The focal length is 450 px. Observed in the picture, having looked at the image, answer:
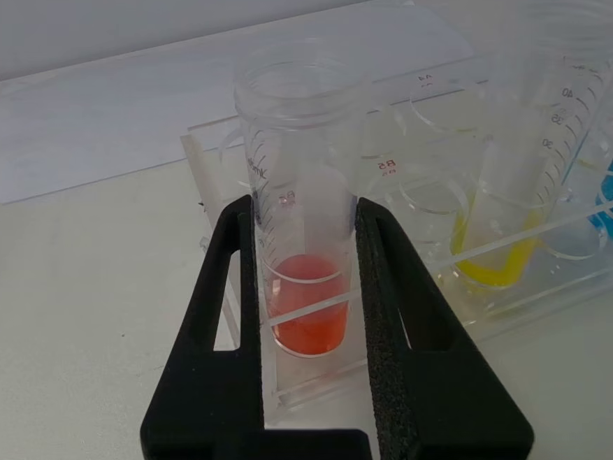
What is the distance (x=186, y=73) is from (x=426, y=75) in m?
0.154

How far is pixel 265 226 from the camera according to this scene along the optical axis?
0.391 feet

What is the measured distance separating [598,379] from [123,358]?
0.192m

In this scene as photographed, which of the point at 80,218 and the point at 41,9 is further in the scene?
the point at 41,9

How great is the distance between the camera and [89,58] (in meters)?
0.298

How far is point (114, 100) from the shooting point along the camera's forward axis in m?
0.267

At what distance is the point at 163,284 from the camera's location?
201mm

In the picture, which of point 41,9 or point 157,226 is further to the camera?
point 41,9

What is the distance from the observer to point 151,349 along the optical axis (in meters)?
0.184

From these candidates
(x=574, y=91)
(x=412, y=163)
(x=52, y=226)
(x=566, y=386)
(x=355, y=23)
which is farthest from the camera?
(x=355, y=23)

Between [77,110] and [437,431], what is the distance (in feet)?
0.873

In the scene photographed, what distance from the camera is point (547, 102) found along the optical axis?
122 millimetres

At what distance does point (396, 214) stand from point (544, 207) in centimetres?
8.6

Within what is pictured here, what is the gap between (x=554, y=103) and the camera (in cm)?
12.2

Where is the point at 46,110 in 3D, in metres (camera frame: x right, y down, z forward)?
(-0.154, -0.071, 0.253)

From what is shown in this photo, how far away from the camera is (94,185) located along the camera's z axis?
23.2cm

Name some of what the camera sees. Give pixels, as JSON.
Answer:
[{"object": "clear rack", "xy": [593, 258]}]

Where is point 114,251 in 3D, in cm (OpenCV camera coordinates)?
(-9.3, 1.0, 21.0)
